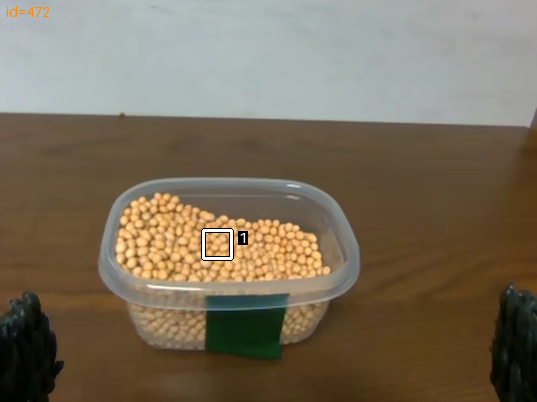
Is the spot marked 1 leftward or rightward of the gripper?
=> I'm going with left.
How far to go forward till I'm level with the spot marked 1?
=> It's 18.4 centimeters.
